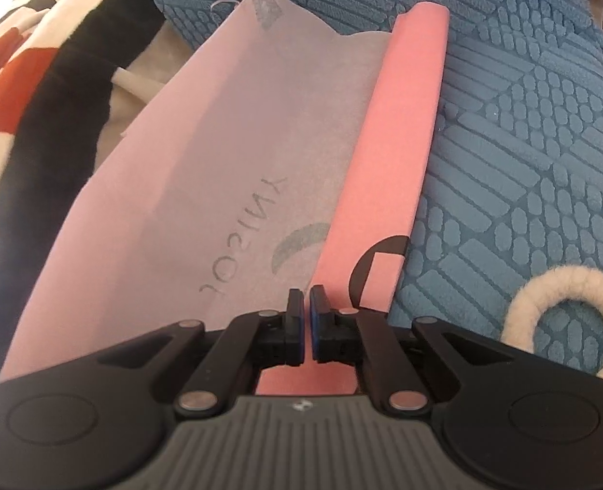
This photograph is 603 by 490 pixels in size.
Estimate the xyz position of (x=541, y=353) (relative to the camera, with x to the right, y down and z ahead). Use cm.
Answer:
(9.2, 4.4, 11.0)

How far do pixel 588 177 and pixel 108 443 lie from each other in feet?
0.652

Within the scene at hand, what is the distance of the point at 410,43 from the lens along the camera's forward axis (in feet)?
0.610

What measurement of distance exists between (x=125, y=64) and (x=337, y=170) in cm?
25.2

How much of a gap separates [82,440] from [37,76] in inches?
13.15

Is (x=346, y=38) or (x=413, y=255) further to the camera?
(x=346, y=38)

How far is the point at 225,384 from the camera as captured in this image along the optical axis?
65 millimetres

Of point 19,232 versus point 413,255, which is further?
point 19,232

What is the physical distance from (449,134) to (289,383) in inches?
5.84

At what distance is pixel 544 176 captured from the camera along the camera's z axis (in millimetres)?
141

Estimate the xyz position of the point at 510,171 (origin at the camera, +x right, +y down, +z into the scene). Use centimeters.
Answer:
(10.2, -3.4, 15.1)

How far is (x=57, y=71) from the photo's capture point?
24.1cm

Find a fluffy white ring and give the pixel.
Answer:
(573, 324)

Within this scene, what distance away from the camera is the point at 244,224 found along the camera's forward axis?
205 millimetres

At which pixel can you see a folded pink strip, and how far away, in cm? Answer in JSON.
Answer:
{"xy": [395, 145], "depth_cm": 16.6}

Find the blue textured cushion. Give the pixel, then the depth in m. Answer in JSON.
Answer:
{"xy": [539, 130], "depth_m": 0.153}

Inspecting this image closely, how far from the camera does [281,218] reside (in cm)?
20.1

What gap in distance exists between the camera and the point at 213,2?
9.10 inches

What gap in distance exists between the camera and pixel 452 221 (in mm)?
154

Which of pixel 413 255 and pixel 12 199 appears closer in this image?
pixel 413 255
